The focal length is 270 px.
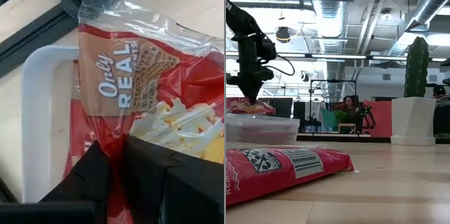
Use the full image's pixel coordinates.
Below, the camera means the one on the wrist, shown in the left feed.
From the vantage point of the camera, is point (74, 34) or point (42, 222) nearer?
point (42, 222)

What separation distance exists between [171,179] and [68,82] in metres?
0.190

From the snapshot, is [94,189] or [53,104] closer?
[94,189]

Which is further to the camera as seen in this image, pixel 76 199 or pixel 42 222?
pixel 76 199

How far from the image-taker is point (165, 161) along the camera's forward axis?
71 mm

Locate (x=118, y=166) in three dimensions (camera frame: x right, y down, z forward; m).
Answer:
(0.002, 0.019, 0.093)

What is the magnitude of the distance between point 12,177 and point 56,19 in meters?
0.155

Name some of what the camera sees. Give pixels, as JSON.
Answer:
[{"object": "red popcorn bag", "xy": [153, 78]}]

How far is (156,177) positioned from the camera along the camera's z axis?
6.9cm

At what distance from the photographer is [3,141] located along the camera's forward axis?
0.810ft

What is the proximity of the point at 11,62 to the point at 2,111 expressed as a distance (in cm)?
4.8

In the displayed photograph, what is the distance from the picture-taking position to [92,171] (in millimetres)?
76

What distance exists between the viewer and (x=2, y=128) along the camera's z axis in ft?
0.807

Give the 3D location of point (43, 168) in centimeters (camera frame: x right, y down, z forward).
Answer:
(-6.5, 5.4, 24.8)

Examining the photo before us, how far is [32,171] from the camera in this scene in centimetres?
24.5

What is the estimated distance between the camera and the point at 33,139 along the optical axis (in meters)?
0.240

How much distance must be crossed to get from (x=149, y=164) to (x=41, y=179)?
0.200m

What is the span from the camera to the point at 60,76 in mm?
238
